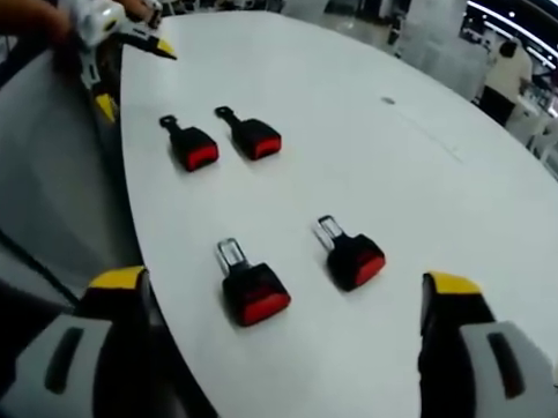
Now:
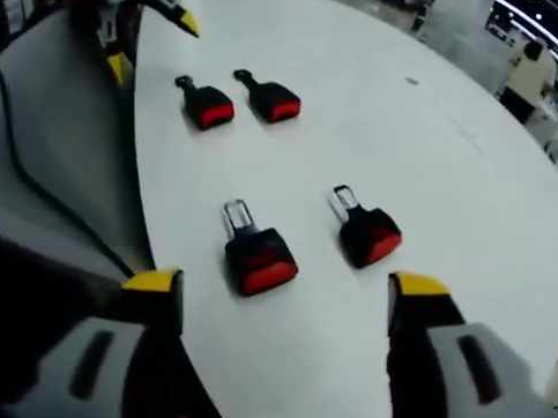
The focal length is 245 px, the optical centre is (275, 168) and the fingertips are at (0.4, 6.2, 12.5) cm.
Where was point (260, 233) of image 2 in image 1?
[253, 268]
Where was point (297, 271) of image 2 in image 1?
[290, 300]
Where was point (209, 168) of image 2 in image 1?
[199, 208]
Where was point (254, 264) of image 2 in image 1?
[250, 296]
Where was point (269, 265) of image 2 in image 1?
[264, 296]
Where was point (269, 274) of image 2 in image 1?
[265, 304]
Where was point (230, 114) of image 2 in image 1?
[215, 155]
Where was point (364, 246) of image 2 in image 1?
[351, 270]
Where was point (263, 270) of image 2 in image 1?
[259, 302]
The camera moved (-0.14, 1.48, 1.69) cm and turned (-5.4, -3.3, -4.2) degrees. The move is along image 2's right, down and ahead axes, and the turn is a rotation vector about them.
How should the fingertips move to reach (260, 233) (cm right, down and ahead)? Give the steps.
Match in image 1: (253, 268)
Lens distortion: small
Without the rotation = (253, 268) rotated by (5.4, 3.3, 4.2) degrees = (261, 240)
Shift in y = 240 - 233 = 7 px, too small to triangulate
Estimated depth ≈ 19.7 cm
Right of the camera ≈ -1.2 cm
Down from the camera ≈ 5.4 cm
Offset = (right, down, depth) - fingertips = (-1.2, 5.4, 19.7) - (0.4, 6.2, 12.5) = (-1.6, -0.8, 7.2) cm
Would the fingertips close on that exact spot? no
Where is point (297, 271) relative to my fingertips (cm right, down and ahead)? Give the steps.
Match in image 1: (290, 300)
Lens distortion: too large to triangulate
Estimated depth ≈ 18.4 cm
Right of the camera ≈ 1.8 cm
Down from the camera ≈ 8.3 cm
Offset = (right, down, depth) - fingertips = (1.8, 8.3, 18.4) - (0.4, 6.2, 12.5) = (1.4, 2.1, 5.9) cm
Would the fingertips close on that exact spot? no
